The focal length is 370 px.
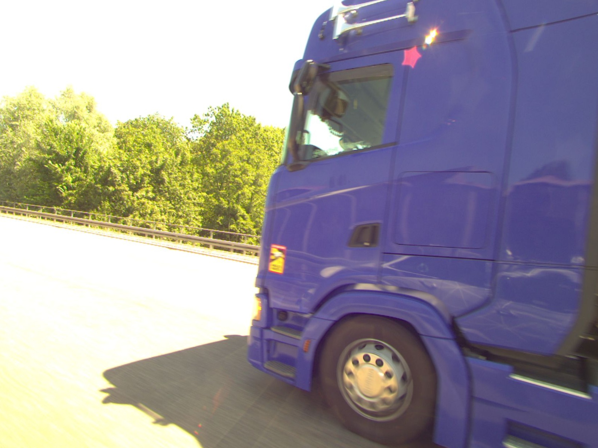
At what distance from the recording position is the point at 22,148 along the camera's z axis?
118 ft

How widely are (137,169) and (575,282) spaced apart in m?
31.8

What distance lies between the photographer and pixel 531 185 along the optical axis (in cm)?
233

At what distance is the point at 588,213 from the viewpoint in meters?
2.18

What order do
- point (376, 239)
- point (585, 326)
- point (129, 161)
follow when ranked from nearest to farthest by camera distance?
point (585, 326), point (376, 239), point (129, 161)

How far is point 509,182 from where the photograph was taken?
2382 mm

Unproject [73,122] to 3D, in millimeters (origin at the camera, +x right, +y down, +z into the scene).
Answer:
(-23599, -10214, 39468)

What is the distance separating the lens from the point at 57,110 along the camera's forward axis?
146 feet

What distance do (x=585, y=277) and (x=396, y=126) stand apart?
1.55 m

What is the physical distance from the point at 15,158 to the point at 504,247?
152 feet

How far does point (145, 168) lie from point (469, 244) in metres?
31.7

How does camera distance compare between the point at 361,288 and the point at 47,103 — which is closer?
the point at 361,288

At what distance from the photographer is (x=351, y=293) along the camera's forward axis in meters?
2.97

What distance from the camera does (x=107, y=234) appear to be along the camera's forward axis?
23.8 m

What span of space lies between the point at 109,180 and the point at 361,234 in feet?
100

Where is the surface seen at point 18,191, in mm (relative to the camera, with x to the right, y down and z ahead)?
(-27990, -3078, 37637)

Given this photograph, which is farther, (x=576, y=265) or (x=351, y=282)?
(x=351, y=282)

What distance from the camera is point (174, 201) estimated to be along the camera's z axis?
32080mm

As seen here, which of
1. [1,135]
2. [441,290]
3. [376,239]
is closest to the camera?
[441,290]

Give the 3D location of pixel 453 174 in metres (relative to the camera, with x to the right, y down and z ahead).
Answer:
(1.09, -0.34, 2.59)

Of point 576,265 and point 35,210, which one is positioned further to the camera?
point 35,210

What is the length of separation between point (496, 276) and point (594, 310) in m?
0.54

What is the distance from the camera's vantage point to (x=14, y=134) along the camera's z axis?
1423 inches
